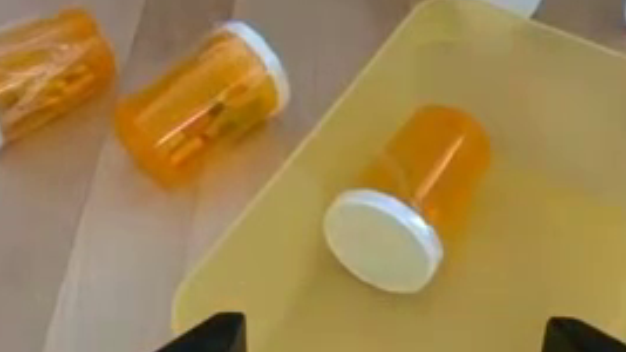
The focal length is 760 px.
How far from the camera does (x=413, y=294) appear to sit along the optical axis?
0.30 m

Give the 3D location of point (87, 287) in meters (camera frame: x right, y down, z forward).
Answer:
(-0.089, 0.044, 0.299)

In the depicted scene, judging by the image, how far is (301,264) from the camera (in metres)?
0.29

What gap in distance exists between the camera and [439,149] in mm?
296

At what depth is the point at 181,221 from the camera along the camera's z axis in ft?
1.05

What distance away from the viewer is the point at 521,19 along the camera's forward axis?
0.30m

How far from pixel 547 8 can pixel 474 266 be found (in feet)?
0.59

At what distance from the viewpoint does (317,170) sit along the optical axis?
0.912 ft

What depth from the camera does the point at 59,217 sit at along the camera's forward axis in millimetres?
321

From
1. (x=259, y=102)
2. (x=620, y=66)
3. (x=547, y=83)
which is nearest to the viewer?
(x=620, y=66)

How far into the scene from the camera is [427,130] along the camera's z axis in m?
0.30

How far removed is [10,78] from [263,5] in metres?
0.14

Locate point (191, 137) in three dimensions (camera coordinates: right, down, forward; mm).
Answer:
(-51, -16, 320)

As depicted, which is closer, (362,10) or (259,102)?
(259,102)

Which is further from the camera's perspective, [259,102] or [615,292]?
[259,102]

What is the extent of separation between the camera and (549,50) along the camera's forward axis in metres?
0.30

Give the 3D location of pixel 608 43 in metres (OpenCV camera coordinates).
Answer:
(0.154, -0.069, 0.397)

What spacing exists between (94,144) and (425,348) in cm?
17.5

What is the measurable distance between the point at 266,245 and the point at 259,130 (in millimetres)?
103

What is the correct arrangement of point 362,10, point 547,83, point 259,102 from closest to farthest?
point 547,83 < point 259,102 < point 362,10

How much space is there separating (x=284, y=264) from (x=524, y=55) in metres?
0.13

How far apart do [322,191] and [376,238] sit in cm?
2.7

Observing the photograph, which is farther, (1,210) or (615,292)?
(1,210)
